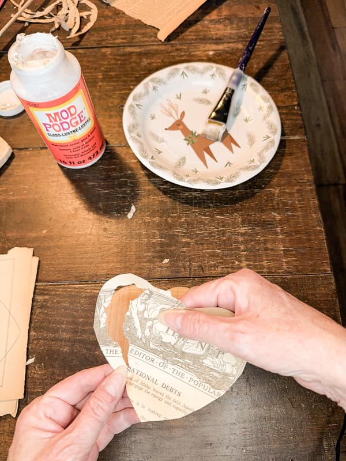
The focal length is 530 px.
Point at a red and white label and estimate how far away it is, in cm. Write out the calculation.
Pixel: (69, 127)
Endpoints: (52, 101), (92, 162)
Size in the image = √((92 − 52)² + (162 − 101)²) = 73 px
Physical size ≈ 7.4 cm
Depth = focal length × physical size ÷ size in the image = 530 × 7.4 ÷ 73 = 53.7 cm
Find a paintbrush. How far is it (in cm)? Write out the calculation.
Pixel: (233, 84)
Endpoints: (209, 139), (269, 6)
Size in the image = √((269 − 209)² + (139 − 6)²) = 146 px
Physical size ≈ 17.1 cm
Depth = focal length × physical size ÷ size in the image = 530 × 17.1 ÷ 146 = 62.1 cm
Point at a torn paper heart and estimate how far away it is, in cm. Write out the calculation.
Pixel: (158, 351)
Endpoints: (102, 287), (206, 404)
Size in the image = √((206 − 102)² + (404 − 287)²) = 157 px
Physical size ≈ 15.2 cm
Depth = focal length × physical size ÷ size in the image = 530 × 15.2 ÷ 157 = 51.3 cm
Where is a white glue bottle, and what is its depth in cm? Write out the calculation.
Pixel: (56, 98)
Endpoints: (24, 34), (89, 165)
Size in the image = √((89 − 24)² + (165 − 34)²) = 146 px
Physical size ≈ 13.8 cm
Depth = focal length × physical size ÷ size in the image = 530 × 13.8 ÷ 146 = 50.1 cm
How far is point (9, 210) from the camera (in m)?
0.600
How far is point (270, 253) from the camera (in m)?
0.571
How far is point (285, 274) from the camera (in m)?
0.560
